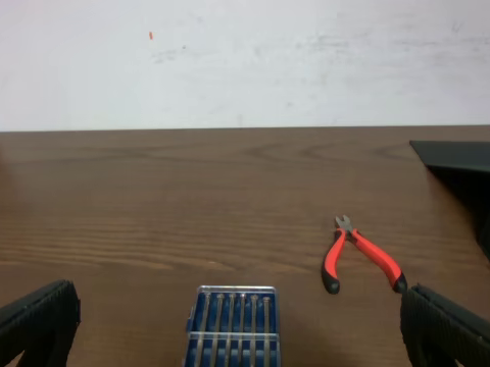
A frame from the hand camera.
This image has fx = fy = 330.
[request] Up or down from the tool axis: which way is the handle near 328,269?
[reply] Down.
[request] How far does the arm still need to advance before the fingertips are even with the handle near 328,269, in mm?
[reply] ~168 millimetres.
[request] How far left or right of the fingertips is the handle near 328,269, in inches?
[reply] Right: 3.1 inches.
